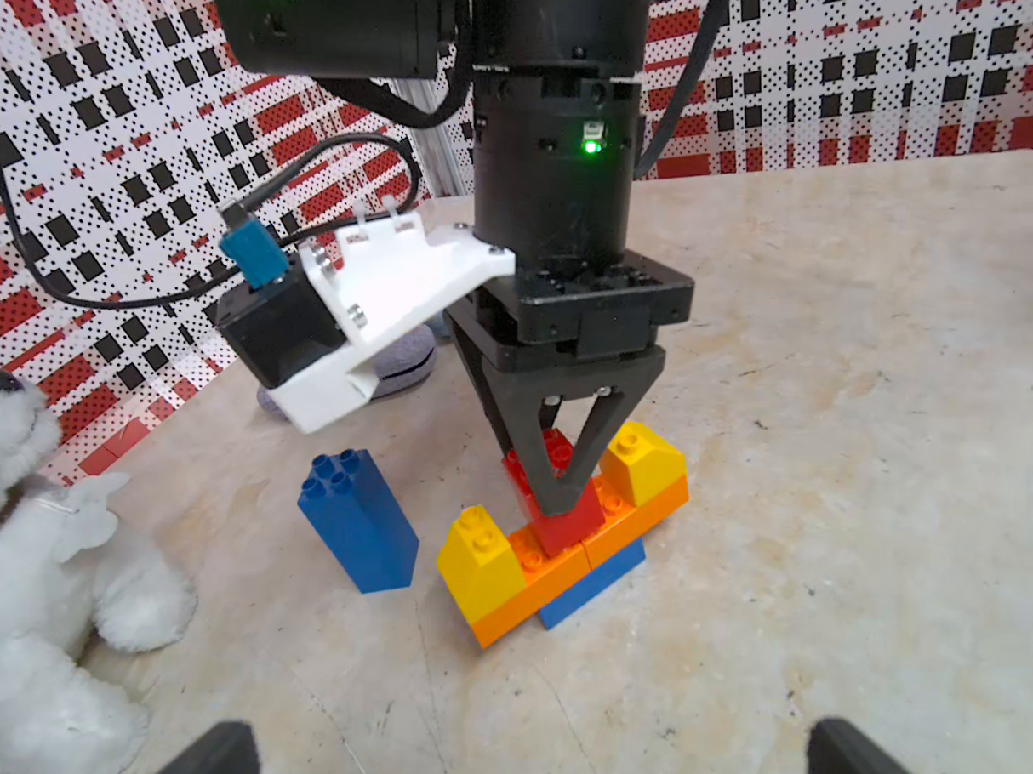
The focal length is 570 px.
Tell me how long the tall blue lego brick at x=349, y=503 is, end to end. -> around 8.6 cm
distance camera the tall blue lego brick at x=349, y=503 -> The tall blue lego brick at x=349, y=503 sits about 29.6 cm away.
